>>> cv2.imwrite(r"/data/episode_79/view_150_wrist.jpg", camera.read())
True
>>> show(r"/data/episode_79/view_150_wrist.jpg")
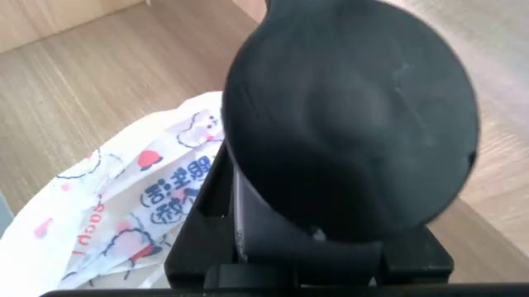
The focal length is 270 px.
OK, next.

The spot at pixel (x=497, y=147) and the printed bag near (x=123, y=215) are 0.452 m apart.
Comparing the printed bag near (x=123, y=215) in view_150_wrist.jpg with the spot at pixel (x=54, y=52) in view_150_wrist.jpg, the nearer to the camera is the printed bag near (x=123, y=215) in view_150_wrist.jpg.
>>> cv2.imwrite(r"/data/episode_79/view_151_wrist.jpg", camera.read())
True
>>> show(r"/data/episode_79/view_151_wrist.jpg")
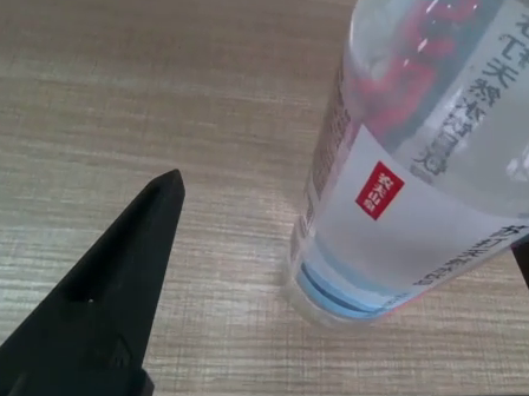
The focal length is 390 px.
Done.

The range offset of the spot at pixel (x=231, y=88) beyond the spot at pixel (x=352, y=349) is 0.063 m.
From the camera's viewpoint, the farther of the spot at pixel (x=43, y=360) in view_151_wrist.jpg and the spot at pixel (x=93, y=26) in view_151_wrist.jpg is the spot at pixel (x=93, y=26) in view_151_wrist.jpg.
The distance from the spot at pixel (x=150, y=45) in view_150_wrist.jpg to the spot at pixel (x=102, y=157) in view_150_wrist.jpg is 0.248 m.
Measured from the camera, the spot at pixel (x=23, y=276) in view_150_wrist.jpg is 0.232 m away.
